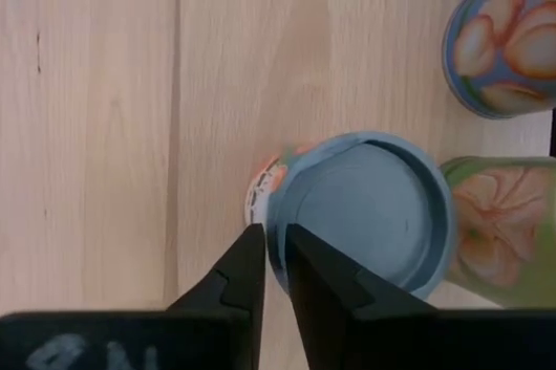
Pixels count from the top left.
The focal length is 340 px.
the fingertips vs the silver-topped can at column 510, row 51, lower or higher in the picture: Lower.
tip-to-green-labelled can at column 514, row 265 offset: Right 9cm, down 1cm, forward 1cm.
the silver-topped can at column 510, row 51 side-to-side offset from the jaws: Right 10cm.
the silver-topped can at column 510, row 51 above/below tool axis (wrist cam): Up 6cm.
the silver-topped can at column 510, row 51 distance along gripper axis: 5cm.
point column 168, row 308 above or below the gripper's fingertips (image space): Below.
